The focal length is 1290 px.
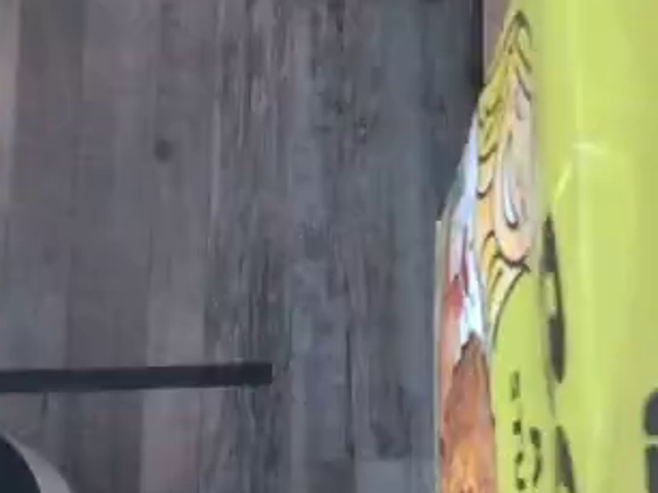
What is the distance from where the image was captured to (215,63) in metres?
1.154

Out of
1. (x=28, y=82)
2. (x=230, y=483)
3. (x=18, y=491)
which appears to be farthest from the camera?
(x=28, y=82)

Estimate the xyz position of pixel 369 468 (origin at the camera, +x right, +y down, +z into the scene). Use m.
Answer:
(0.033, 0.181, 1.050)

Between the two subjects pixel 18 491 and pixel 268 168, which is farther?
pixel 268 168

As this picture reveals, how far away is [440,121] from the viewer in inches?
44.84

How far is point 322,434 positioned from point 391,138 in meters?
0.267

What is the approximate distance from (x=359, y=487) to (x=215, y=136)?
1.078 ft

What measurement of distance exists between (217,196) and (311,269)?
104mm

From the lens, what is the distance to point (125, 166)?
112.7 cm

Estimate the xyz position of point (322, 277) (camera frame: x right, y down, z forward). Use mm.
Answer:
(-6, 26, 1097)

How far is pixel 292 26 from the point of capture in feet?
3.819

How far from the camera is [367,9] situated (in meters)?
1.169

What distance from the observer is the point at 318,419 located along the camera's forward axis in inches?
41.79

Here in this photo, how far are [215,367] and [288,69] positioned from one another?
27.4 centimetres

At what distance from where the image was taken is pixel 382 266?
1100mm

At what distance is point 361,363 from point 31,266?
0.287 metres

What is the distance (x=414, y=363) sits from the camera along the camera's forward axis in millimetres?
1077

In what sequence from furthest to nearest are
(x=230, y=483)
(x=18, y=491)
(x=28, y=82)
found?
(x=28, y=82) → (x=230, y=483) → (x=18, y=491)

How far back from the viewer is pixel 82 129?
3.731 feet

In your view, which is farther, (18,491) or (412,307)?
(412,307)

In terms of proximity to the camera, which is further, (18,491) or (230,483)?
(230,483)

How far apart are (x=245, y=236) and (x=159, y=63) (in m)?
0.178

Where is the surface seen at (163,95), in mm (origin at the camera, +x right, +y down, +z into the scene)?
(-144, -132, 1146)
